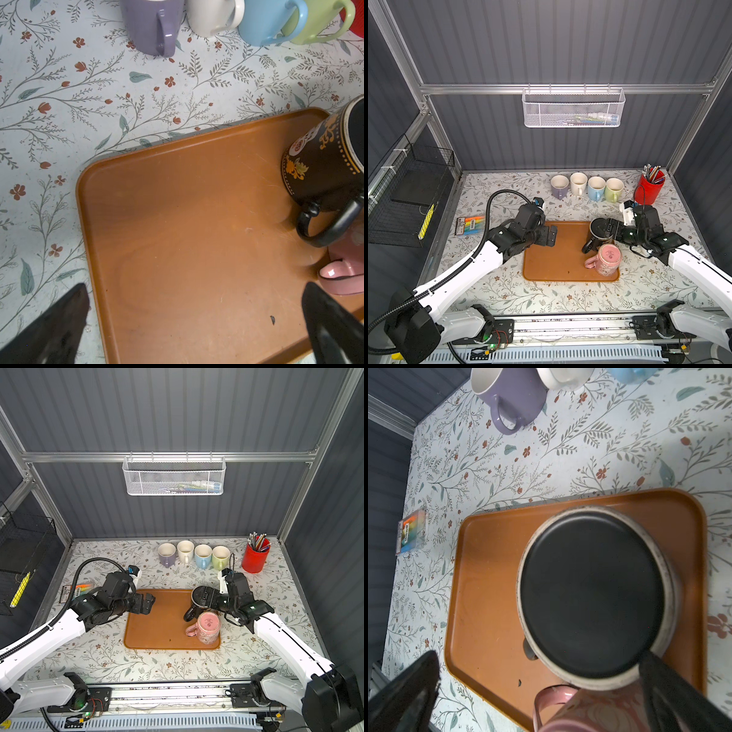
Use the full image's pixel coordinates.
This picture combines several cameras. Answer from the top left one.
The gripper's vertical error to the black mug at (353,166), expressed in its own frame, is 0.1 inches up.
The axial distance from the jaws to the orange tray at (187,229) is 5.8 inches.
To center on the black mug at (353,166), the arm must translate right.
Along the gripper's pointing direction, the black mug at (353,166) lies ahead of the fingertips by 4.6 inches.
